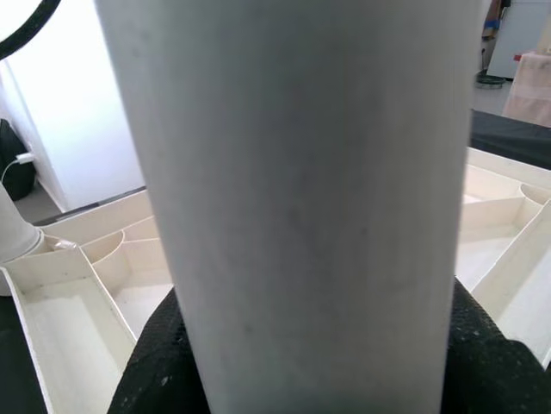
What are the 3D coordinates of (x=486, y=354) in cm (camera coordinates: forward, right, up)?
(6.2, 3.8, -2.7)

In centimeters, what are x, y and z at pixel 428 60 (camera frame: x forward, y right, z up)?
(4.8, 2.1, 2.0)

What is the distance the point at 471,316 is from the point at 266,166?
0.052 m

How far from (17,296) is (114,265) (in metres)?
0.067

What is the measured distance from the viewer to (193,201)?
5.6 centimetres

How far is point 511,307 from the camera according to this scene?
0.793ft

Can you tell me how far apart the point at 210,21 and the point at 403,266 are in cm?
4.6

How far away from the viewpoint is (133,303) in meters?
0.265

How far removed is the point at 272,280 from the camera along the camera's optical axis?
0.056 meters

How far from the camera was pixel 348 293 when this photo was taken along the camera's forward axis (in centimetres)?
5.7

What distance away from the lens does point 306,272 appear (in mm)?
55

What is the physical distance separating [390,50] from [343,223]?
2.5 centimetres

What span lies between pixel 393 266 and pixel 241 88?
36 mm

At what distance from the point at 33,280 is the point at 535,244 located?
415mm

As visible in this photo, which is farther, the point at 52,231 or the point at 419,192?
the point at 52,231

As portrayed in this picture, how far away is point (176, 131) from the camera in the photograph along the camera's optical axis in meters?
0.053

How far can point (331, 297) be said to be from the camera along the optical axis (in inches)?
2.23

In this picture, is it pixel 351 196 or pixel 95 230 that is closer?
pixel 351 196

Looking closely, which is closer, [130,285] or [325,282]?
[325,282]

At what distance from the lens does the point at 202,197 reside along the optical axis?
0.055 m

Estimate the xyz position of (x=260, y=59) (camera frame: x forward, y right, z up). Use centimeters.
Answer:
(4.7, -0.2, 1.9)
